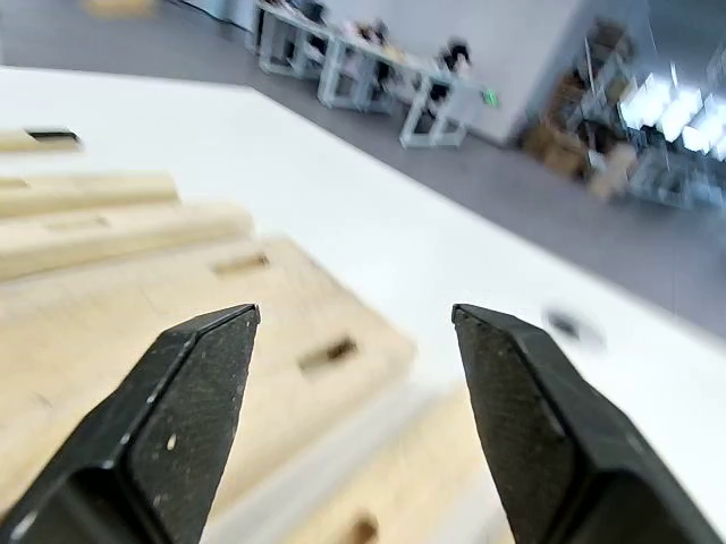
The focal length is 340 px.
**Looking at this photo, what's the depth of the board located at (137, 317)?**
16.5 centimeters.

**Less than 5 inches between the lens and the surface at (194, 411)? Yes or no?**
Yes.

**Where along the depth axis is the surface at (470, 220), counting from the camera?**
44.4 centimeters.

